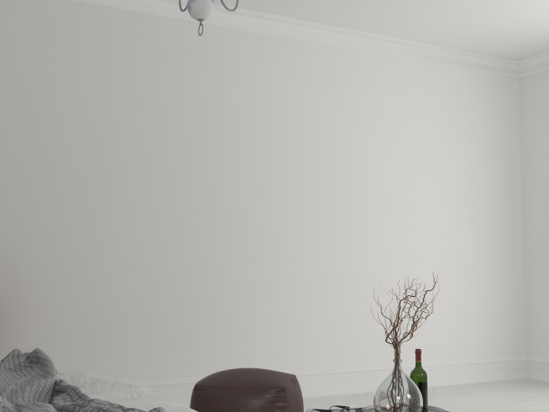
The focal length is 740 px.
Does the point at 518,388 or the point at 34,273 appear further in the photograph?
the point at 518,388

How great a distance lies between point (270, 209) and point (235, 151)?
0.53m

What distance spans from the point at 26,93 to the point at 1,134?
33 centimetres

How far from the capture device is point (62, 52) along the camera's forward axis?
17.2 ft

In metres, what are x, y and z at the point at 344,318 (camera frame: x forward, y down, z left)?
(6.11, 0.93, -0.58)

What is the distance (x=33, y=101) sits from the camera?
201 inches

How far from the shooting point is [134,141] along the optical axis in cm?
541

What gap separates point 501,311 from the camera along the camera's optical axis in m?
6.89

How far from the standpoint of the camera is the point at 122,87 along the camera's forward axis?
17.7 feet

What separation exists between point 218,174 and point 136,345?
140 cm

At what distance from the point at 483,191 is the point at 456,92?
96 centimetres

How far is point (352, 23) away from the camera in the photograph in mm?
6105

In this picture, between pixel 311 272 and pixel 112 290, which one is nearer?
pixel 112 290

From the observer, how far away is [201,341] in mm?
5524

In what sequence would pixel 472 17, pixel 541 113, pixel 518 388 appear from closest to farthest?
pixel 472 17, pixel 518 388, pixel 541 113

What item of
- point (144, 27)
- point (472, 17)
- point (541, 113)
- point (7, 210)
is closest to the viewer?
point (7, 210)

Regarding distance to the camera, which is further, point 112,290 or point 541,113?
point 541,113

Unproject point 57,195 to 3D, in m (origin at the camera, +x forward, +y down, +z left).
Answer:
(5.13, -0.07, 1.49)

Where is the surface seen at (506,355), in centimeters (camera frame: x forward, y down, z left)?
(688, 139, -216)

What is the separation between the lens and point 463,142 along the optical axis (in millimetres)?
6846

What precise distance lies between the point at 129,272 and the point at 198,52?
5.73ft

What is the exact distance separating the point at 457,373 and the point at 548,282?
1.21 meters

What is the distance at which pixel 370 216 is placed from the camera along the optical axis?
6.31 meters
